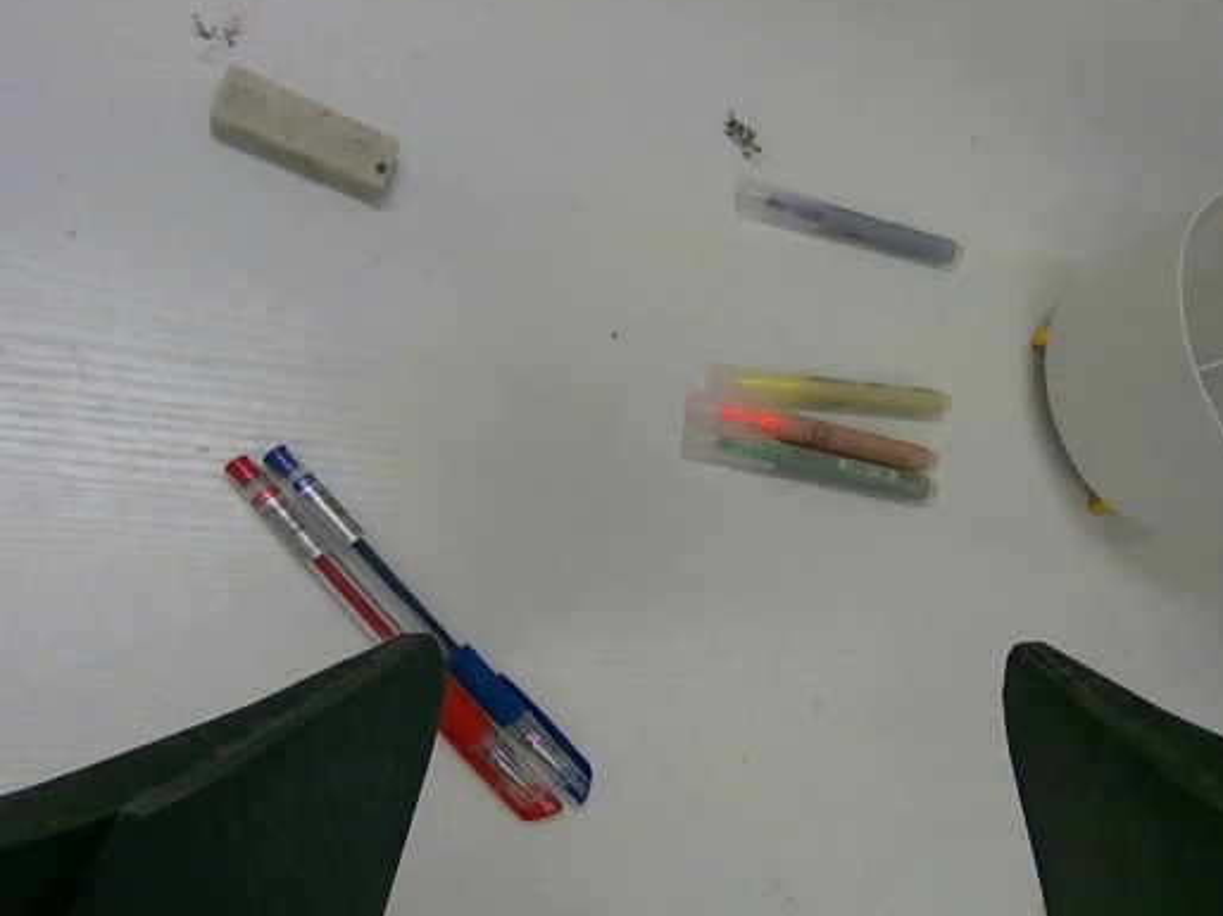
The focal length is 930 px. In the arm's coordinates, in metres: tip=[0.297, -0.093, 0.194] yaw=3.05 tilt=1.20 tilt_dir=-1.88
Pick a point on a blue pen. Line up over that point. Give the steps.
Blue pen: at (491, 688)
Spot straight below the gripper: (465, 722)
Offset right in the picture ≈ 0.008 m
Offset up in the picture ≈ 0.012 m
Picture right, in the arm's axes = (cos(yaw), sin(yaw)) = (cos(3.05), sin(3.05)) = (-0.996, 0.091)
Picture up, in the arm's axes = (-sin(yaw), cos(yaw)) = (-0.091, -0.996)
Move = offset right × picture right + offset up × picture up = 0.008 × (-0.996, 0.091) + 0.012 × (-0.091, -0.996) = (-0.009, -0.011) m
New position = tip + move = (0.297, -0.093) + (-0.009, -0.011) = (0.288, -0.104) m
Distance to move = √((-0.009)² + (-0.011)²) = 0.014 m
Lined up before the move (within 0.02 m)? 0.014 < 0.02, so yes
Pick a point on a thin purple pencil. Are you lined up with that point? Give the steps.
Thin purple pencil: at (850, 224)
Spot straight below the gripper: (465, 722)
Offset right in the picture ≈ 0.147 m
Offset up in the picture ≈ 0.223 m
Picture right, in the arm's axes = (cos(yaw), sin(yaw)) = (cos(3.05), sin(3.05)) = (-0.996, 0.091)
Picture up, in the arm's axes = (-sin(yaw), cos(yaw)) = (-0.091, -0.996)
Move = offset right × picture right + offset up × picture up = 0.147 × (-0.996, 0.091) + 0.223 × (-0.091, -0.996) = (-0.167, -0.209) m
New position = tip + move = (0.297, -0.093) + (-0.167, -0.209) = (0.130, -0.302) m
Distance to move = √((-0.167)² + (-0.209)²) = 0.268 m
Lined up (within 0.02 m)? 0.268 ≥ 0.02, so no
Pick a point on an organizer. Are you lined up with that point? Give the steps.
Organizer: at (1143, 417)
Spot straight below the gripper: (465, 722)
Offset right in the picture ≈ 0.260 m
Offset up in the picture ≈ 0.136 m
Picture right, in the arm's axes = (cos(yaw), sin(yaw)) = (cos(3.05), sin(3.05)) = (-0.996, 0.091)
Picture up, in the arm's axes = (-sin(yaw), cos(yaw)) = (-0.091, -0.996)
Move = offset right × picture right + offset up × picture up = 0.260 × (-0.996, 0.091) + 0.136 × (-0.091, -0.996) = (-0.271, -0.112) m
New position = tip + move = (0.297, -0.093) + (-0.271, -0.112) = (0.026, -0.205) m
Distance to move = √((-0.271)² + (-0.112)²) = 0.293 m
Lined up (within 0.02 m)? 0.293 ≥ 0.02, so no
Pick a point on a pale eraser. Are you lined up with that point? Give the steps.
Pale eraser: at (303, 132)
Spot straight below the gripper: (465, 722)
Offset right in the picture ≈ -0.070 m
Offset up in the picture ≈ 0.186 m
Picture right, in the arm's axes = (cos(yaw), sin(yaw)) = (cos(3.05), sin(3.05)) = (-0.996, 0.091)
Picture up, in the arm's axes = (-sin(yaw), cos(yaw)) = (-0.091, -0.996)
Move = offset right × picture right + offset up × picture up = -0.070 × (-0.996, 0.091) + 0.186 × (-0.091, -0.996) = (0.053, -0.192) m
New position = tip + move = (0.297, -0.093) + (0.053, -0.192) = (0.350, -0.285) m
Distance to move = √(0.053² + (-0.192)²) = 0.199 m
Lined up (within 0.02 m)? 0.199 ≥ 0.02, so no
